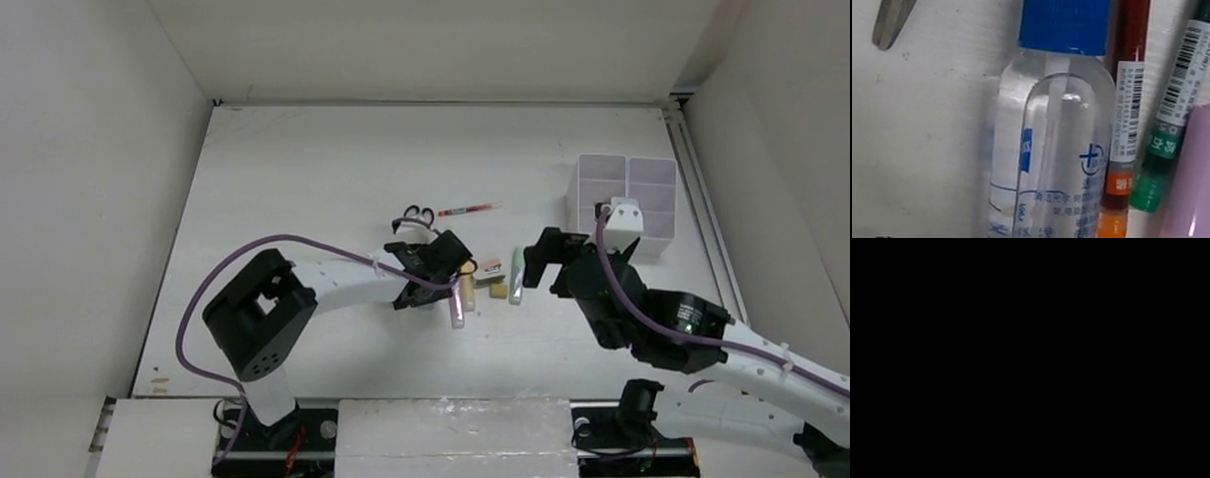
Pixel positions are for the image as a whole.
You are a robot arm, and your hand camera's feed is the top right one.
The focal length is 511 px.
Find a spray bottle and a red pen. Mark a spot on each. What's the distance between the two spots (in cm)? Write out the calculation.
Spray bottle: at (1041, 227), depth ≈ 14.0 cm
Red pen: at (1136, 4), depth ≈ 14.0 cm
Gap in the image plane ≈ 6.7 cm
Depth gap = 14.0 − 14.0 = 0.0 cm
Total distance = √(gap in the image plane² + depth gap²) = √(6.7² + 0.0²) = 6.7 cm
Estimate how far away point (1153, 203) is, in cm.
16.1
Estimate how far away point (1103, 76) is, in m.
0.135
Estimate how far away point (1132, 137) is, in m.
0.152
